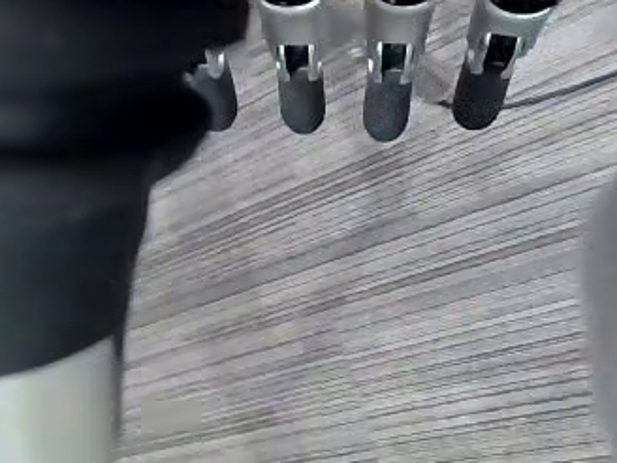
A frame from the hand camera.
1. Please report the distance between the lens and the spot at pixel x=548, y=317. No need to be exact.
59 cm
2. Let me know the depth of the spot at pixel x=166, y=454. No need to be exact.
81 cm
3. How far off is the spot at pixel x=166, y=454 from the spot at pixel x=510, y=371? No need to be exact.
50 cm
